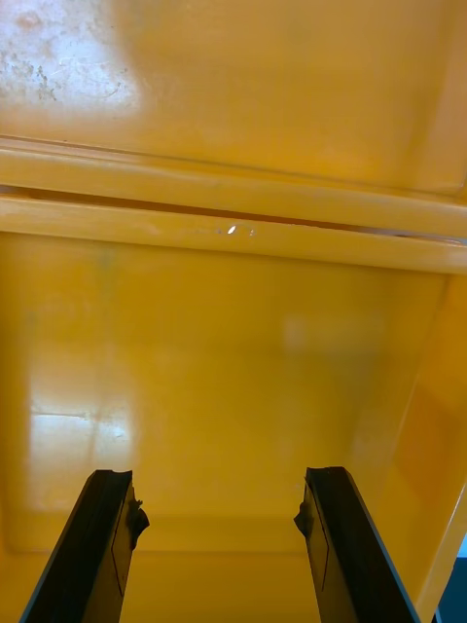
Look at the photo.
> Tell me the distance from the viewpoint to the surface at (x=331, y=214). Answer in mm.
approximately 170 mm
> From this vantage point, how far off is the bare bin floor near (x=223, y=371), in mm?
approximately 263 mm
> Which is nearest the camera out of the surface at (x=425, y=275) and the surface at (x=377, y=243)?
the surface at (x=377, y=243)
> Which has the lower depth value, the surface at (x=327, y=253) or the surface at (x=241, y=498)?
the surface at (x=327, y=253)
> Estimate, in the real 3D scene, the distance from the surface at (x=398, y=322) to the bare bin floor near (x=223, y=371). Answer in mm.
approximately 124 mm
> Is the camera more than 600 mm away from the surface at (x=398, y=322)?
no
